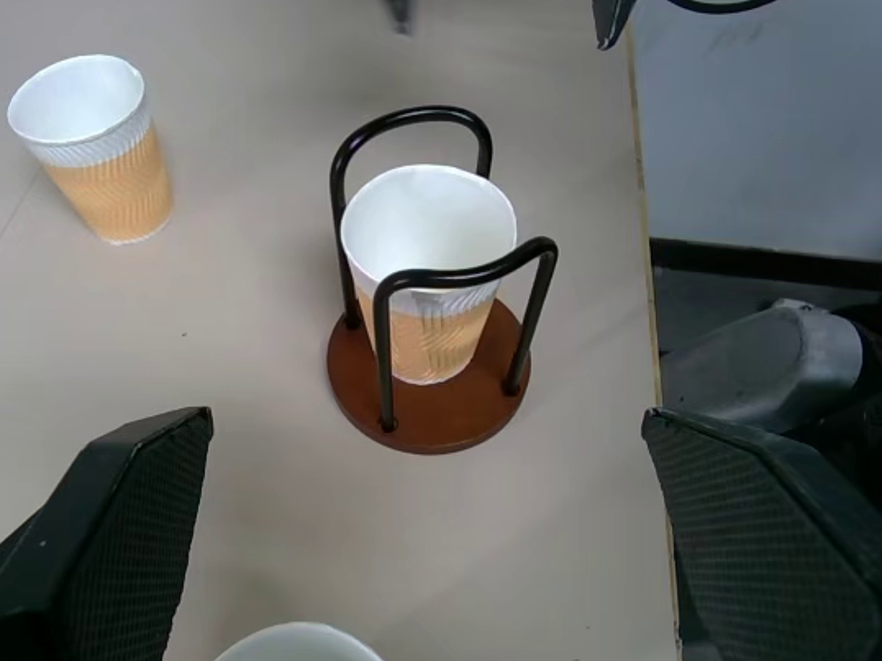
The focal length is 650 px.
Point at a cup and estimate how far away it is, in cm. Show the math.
Pixel: (81, 115)
Opposite edges: (56, 184), (149, 111)
Span in pixels = √((149 − 56)² + (184 − 111)²) = 118 px
Actual span ≈ 6.5 cm
Depth = focal length × actual span ÷ span in pixels = 650 × 6.5 ÷ 118 = 35.8 cm
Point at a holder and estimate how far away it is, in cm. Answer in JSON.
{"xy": [463, 410], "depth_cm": 32.0}
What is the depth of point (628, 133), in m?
0.412
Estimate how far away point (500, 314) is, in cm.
34.6
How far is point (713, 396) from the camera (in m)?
0.501
